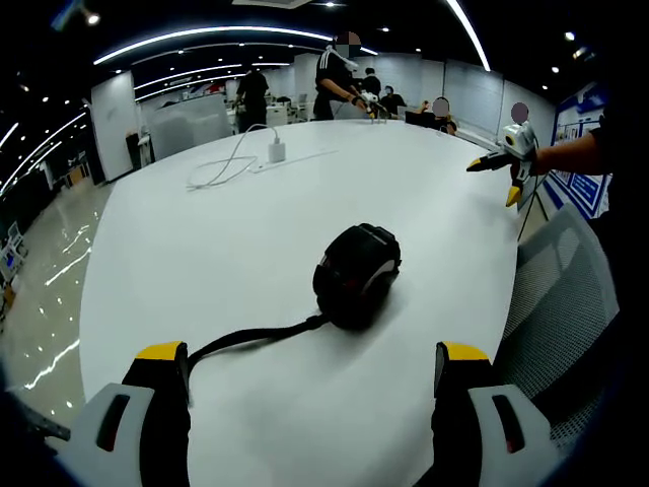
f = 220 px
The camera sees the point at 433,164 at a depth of 64.0 cm.
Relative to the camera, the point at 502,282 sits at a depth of 24.1 cm.
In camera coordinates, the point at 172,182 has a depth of 50.9 cm.
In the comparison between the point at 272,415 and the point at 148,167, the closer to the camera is the point at 272,415.
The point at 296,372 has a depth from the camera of 16.4 cm.
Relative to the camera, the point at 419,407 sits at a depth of 13.7 cm.
